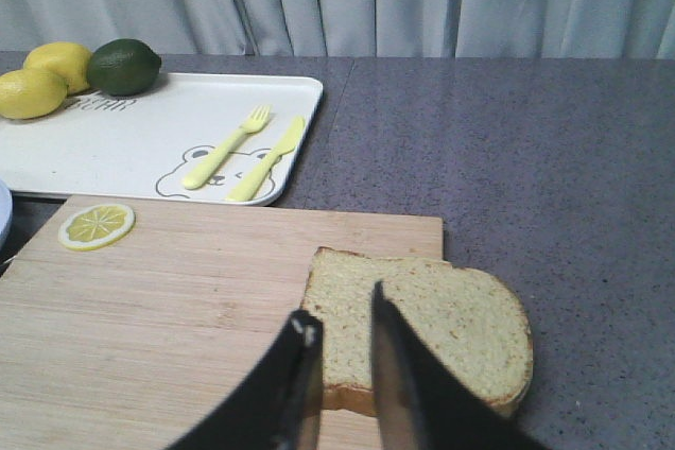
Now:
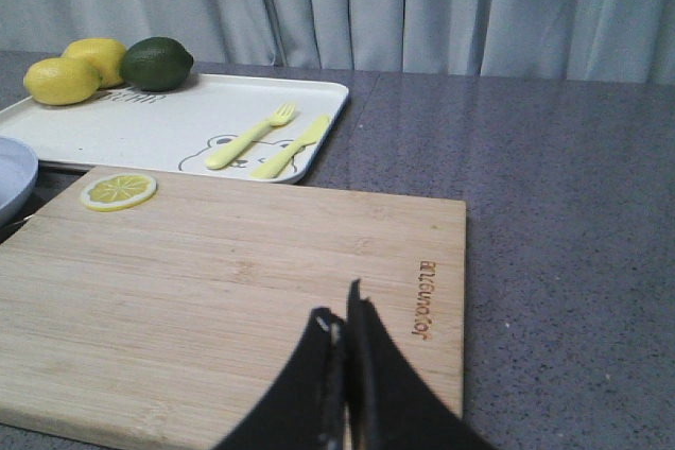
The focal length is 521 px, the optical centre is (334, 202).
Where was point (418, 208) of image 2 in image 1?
[396, 228]
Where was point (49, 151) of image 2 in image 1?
[21, 176]
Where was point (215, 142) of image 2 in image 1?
[191, 156]
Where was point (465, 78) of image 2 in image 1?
[440, 61]
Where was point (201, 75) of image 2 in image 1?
[171, 74]
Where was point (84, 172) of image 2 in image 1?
[60, 202]
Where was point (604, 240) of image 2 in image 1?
[576, 250]
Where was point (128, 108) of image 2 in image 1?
[99, 118]
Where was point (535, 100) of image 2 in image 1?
[510, 85]
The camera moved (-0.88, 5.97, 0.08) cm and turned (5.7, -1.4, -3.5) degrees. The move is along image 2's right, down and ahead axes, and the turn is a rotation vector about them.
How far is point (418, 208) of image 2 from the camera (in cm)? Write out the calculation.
In image 1: (396, 228)
Lens distortion: small
With the camera's turn undone = (396, 228) rotated by (-5.7, 1.4, 3.5) degrees = (406, 285)
Parallax in y = 285 − 208 = 77 px
Pixels from centre = 285 − 202 = 83 px
Depth = (focal length × move down − pixels from centre × move ahead) / parallax = (521 × 5.97 − 83 × 0.08) / 77 = (3110.37 − 6.64) / 77 = 3103.73 / 77 = 40.3 cm
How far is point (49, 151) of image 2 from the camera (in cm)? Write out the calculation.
In image 1: (21, 176)
Lens distortion: small
With the camera's turn undone = (21, 176) rotated by (-5.7, 1.4, 3.5) degrees = (39, 209)
Parallax in y = 209 − 151 = 58 px
Pixels from centre = 209 − 202 = 7 px
Depth = (focal length × move down − pixels from centre × move ahead) / parallax = (521 × 5.97 − 7 × 0.08) / 58 = (3110.37 − 0.56) / 58 = 3109.81 / 58 = 53.6 cm
